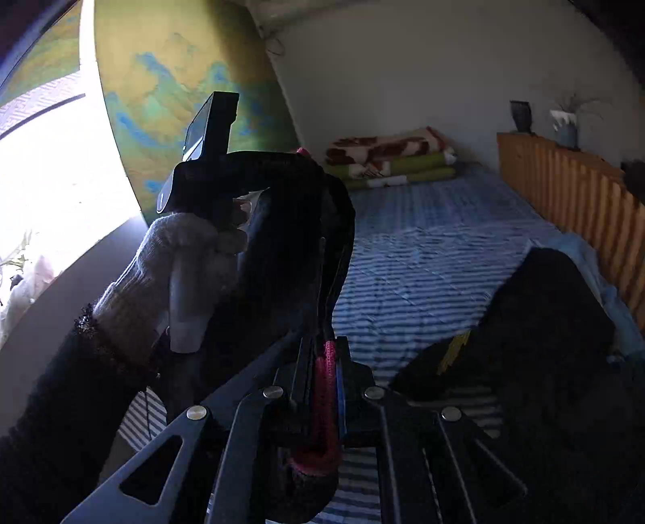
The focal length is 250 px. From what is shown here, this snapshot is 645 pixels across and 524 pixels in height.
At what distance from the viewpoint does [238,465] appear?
4.5 cm

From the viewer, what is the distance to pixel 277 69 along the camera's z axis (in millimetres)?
1419

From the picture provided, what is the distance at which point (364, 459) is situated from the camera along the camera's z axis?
301mm

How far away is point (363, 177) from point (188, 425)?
5.133ft

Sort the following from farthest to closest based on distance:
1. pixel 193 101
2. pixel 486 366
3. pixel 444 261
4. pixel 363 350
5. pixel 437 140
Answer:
1. pixel 437 140
2. pixel 193 101
3. pixel 444 261
4. pixel 363 350
5. pixel 486 366

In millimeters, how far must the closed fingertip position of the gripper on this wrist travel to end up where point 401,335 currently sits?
420

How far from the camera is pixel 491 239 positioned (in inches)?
26.14

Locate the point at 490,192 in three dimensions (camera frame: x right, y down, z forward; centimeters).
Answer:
(81.8, -43.4, 97.0)

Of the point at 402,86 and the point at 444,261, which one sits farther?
the point at 402,86

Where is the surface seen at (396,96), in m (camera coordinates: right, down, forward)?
(0.525, -1.331, 1.392)

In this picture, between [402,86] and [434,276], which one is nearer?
[434,276]

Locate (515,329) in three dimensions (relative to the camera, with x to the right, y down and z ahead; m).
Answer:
(0.321, 0.083, 0.321)

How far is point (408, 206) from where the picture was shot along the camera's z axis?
108.1 centimetres

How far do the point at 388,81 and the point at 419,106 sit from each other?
0.960 feet

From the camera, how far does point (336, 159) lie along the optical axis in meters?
1.434

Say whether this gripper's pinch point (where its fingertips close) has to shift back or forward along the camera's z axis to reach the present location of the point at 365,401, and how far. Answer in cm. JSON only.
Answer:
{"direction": "back", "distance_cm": 5.4}

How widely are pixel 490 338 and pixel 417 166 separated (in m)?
1.236

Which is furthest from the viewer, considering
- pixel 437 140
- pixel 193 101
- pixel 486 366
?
pixel 437 140

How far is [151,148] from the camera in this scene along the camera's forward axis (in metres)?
0.710

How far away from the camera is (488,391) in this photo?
28.8cm

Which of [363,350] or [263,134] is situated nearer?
[363,350]

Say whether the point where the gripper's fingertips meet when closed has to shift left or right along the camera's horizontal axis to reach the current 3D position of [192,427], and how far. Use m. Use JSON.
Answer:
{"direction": "left", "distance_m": 0.040}

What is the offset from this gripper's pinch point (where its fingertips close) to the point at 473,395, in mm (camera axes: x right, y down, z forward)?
(225, 139, 169)

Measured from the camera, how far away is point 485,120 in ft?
4.016

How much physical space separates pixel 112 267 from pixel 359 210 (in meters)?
1.123

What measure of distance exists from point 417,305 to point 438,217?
1.699 ft

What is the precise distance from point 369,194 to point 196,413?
1489mm
